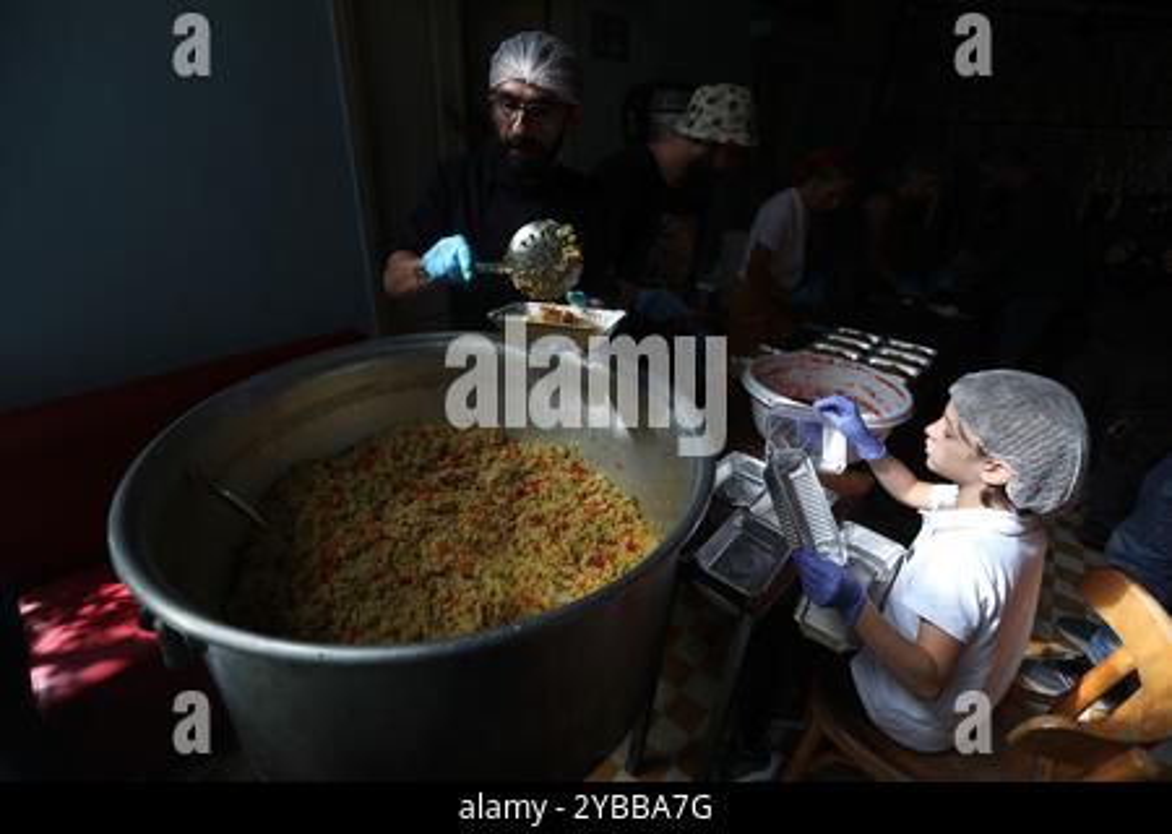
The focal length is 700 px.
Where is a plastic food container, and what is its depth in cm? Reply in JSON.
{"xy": [824, 381], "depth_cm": 168.6}
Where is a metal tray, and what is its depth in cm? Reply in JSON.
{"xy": [561, 327], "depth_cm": 141.5}
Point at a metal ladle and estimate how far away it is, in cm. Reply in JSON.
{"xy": [540, 261], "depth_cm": 147.6}
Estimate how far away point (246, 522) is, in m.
1.267
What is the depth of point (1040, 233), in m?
2.500
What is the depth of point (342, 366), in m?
1.384
